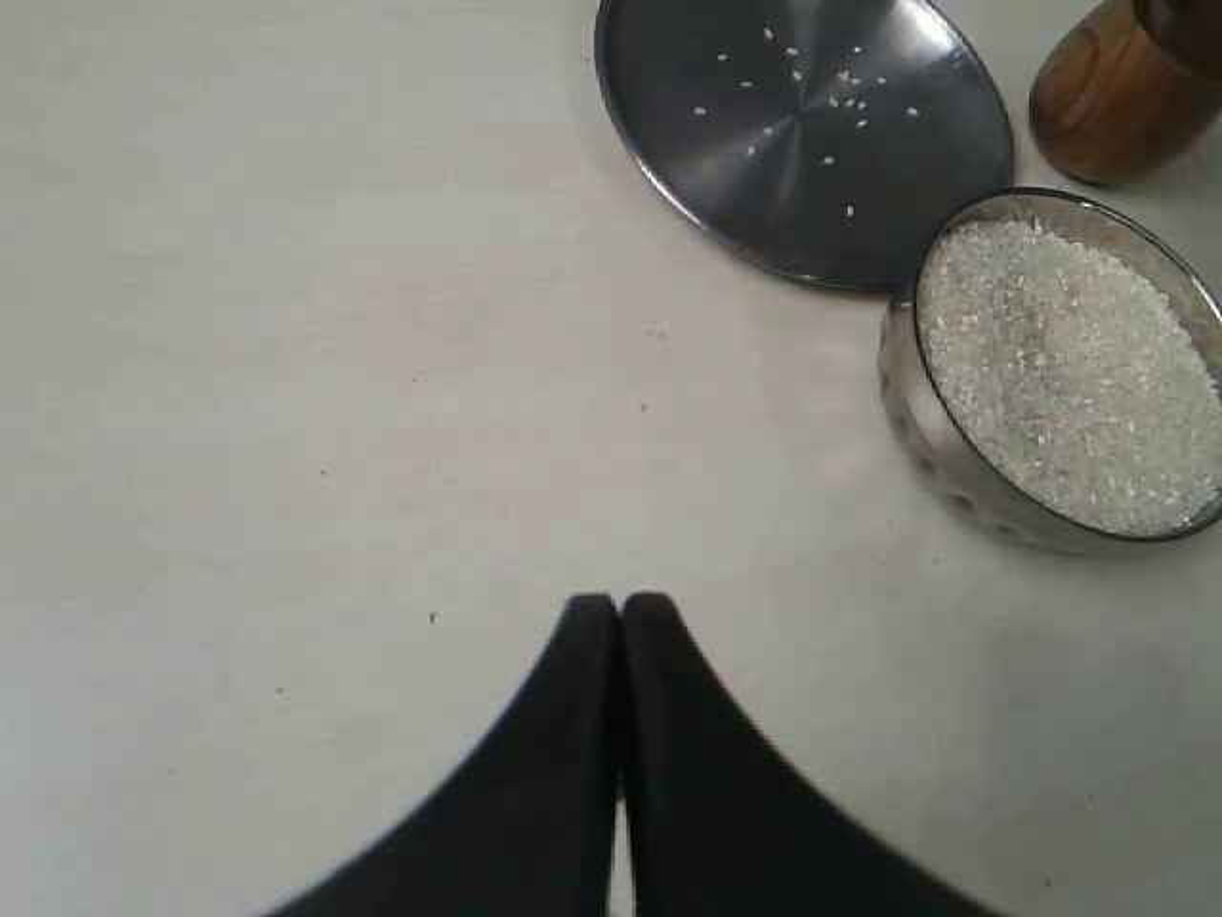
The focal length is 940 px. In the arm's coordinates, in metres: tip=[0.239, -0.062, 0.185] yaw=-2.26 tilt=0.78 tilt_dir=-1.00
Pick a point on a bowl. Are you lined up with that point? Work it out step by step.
Bowl: pixel (957, 469)
Where the gripper would land if lowered straight down: (434, 737)
Gap right in the image ≈ 0.164 m
Gap up in the image ≈ 0.086 m
Image right, in the arm's axes = (cos(yaw), sin(yaw)) = (cos(-2.26), sin(-2.26)) = (-0.636, -0.772)
Image up, in the arm's axes = (-sin(yaw), cos(yaw)) = (0.772, -0.636)
Move = gap right × image right + gap up × image up = 0.164 × (-0.636, -0.772) + 0.086 × (0.772, -0.636) = (-0.038, -0.181) m
Goal = tip + move = (0.239, -0.062) + (-0.038, -0.181) = (0.201, -0.243) m
Distance to move = √((-0.038)² + (-0.181)²) = 0.185 m
Lined up (within 0.02 m)? 0.185 ≥ 0.02, so no
